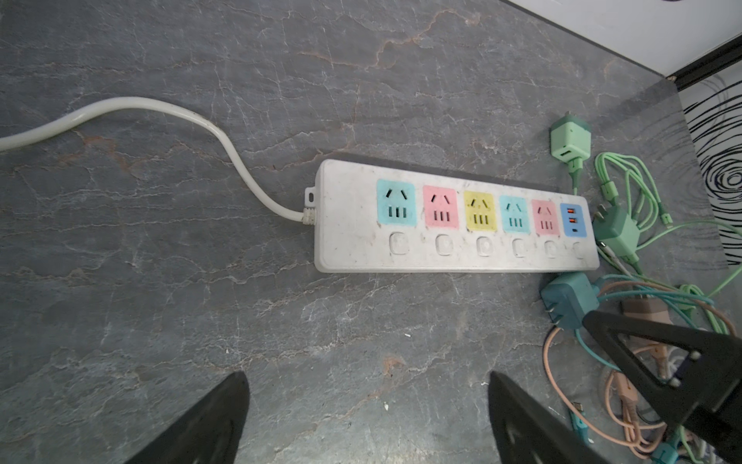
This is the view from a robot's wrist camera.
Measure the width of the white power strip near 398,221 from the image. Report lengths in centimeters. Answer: I'd put it at 7.8 centimeters.
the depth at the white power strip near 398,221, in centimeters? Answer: 20.4 centimeters from the camera.
